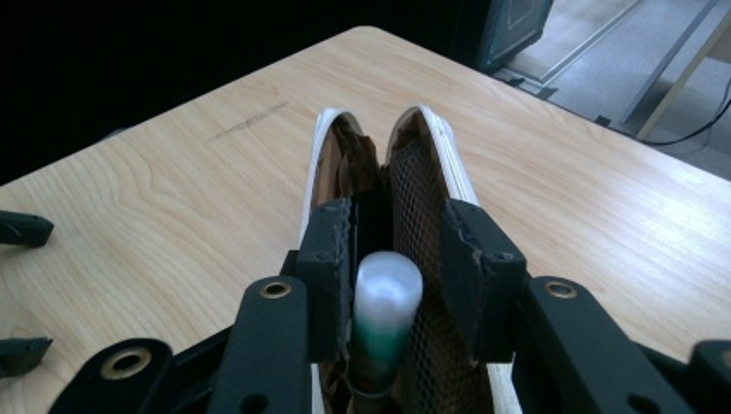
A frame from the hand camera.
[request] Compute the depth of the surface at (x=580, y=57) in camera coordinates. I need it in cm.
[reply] 175.5 centimeters
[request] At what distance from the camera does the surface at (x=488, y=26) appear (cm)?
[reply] 128.8 centimeters
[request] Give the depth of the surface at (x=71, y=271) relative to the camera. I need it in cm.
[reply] 25.8 centimeters
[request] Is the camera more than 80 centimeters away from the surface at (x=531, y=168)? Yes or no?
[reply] no
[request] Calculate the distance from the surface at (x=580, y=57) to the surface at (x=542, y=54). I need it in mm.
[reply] 178 millimeters
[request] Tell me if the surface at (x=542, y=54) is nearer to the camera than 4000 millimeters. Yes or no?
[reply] yes
